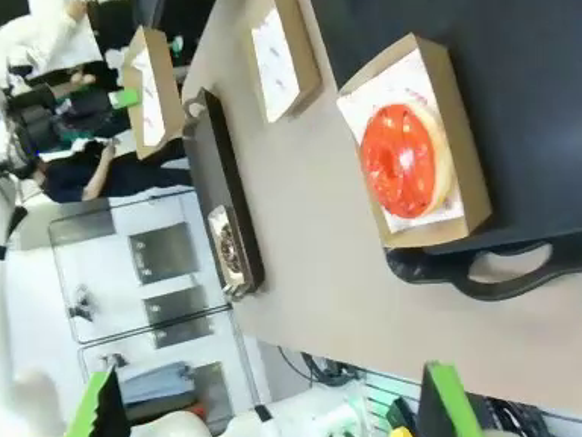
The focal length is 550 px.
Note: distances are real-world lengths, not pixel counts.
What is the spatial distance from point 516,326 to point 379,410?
0.65 m

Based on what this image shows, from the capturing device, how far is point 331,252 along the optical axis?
2.224 ft

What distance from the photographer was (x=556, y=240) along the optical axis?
1.070 feet

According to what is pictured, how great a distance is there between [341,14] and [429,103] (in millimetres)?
178

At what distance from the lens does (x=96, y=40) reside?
2.26 metres

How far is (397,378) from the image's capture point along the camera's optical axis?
899 mm

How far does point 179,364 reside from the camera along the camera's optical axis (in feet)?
14.60

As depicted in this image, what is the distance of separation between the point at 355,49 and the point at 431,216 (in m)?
0.18

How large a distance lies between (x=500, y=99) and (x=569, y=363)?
7.38 inches

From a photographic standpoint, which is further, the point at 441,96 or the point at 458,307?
the point at 458,307

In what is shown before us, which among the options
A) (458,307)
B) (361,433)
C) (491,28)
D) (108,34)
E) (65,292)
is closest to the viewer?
(491,28)

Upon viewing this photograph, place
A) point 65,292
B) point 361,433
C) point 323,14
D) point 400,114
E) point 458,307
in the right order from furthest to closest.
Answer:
1. point 65,292
2. point 361,433
3. point 323,14
4. point 458,307
5. point 400,114

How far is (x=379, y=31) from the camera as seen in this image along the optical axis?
0.46 meters

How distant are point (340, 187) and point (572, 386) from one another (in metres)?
0.35

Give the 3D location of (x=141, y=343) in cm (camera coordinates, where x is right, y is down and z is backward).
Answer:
(-123.3, 104.0, -436.5)

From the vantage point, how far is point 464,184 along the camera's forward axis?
0.36 meters

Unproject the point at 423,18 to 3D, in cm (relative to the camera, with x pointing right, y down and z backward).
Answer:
(10.4, -15.4, -40.0)

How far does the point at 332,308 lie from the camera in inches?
27.92

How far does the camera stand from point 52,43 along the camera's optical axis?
2125mm

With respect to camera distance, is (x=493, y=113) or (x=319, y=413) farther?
(x=319, y=413)

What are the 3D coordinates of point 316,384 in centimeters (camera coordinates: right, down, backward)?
(5.5, 34.8, -111.9)

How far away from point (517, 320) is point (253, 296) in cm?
72.4

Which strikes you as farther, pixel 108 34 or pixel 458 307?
pixel 108 34
